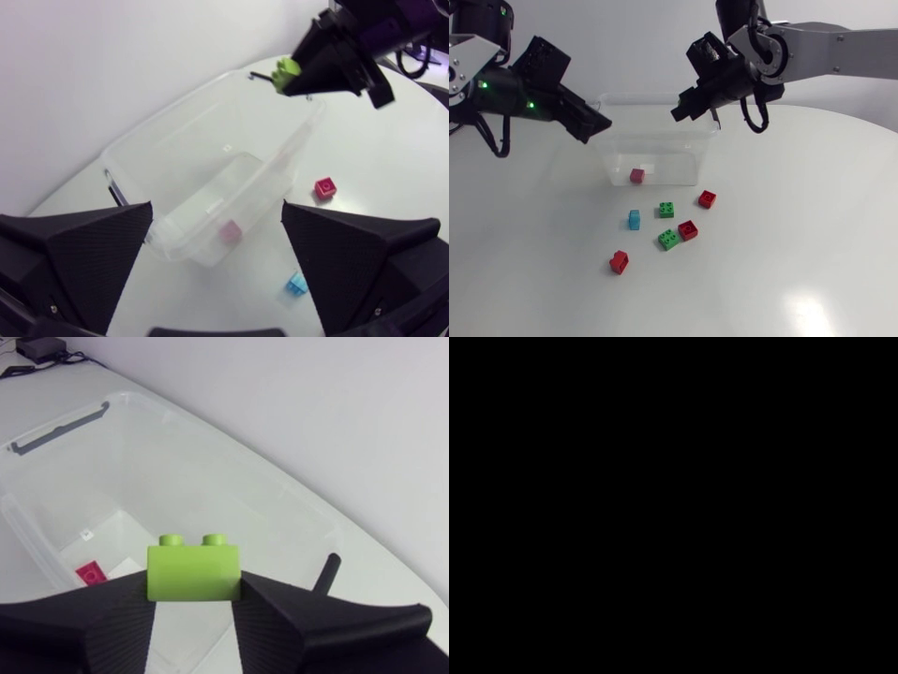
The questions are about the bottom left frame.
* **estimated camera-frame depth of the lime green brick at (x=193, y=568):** 87 mm
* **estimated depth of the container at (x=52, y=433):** 226 mm
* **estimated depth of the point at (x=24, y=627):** 33 mm
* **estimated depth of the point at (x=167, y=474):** 305 mm
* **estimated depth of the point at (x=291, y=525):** 248 mm
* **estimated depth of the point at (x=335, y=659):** 40 mm
